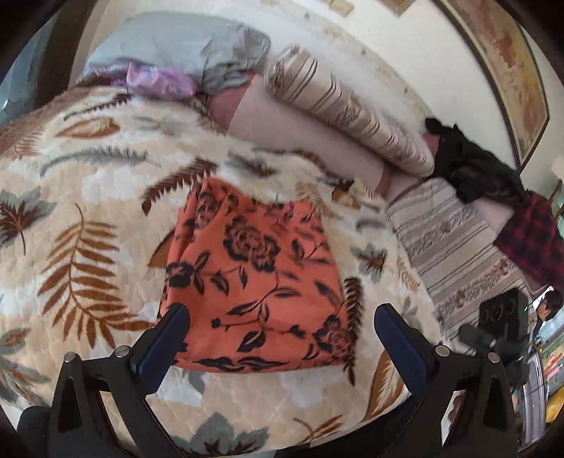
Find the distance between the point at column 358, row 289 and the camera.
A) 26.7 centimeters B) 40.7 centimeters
B
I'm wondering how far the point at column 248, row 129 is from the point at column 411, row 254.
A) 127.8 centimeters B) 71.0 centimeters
B
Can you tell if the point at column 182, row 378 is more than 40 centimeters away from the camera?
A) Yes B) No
B
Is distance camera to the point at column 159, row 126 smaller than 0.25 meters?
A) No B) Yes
A
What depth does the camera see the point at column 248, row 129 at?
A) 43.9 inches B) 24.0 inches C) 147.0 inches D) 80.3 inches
B
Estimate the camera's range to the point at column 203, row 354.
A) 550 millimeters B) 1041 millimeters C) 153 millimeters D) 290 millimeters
C
